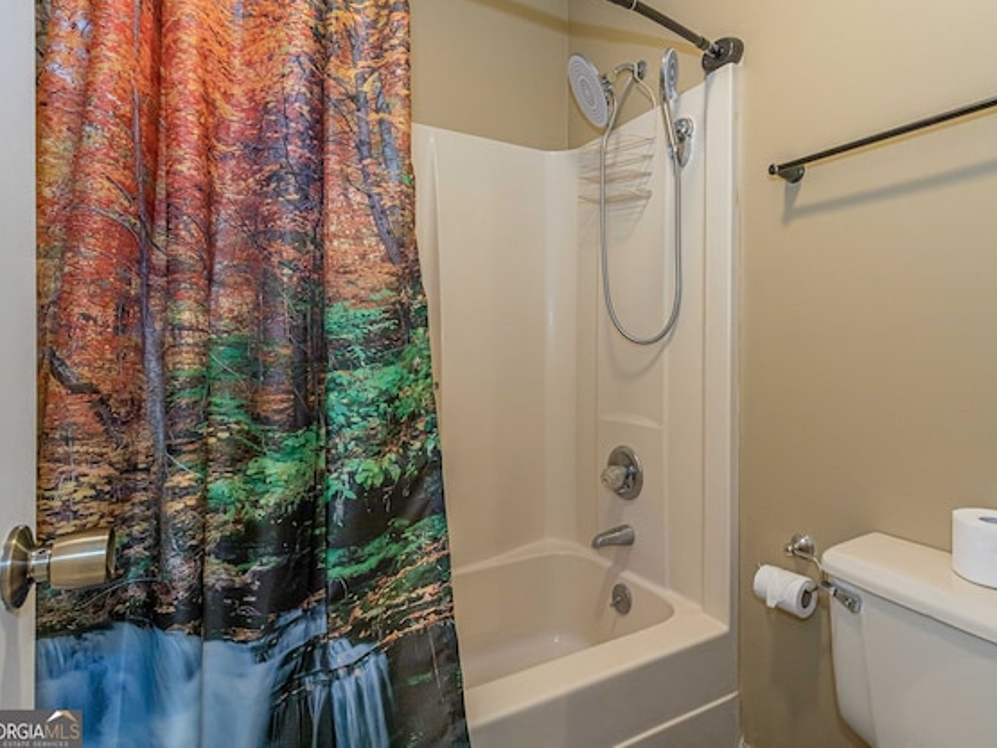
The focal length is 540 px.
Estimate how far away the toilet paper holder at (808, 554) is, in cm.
121.8
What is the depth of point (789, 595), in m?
1.150
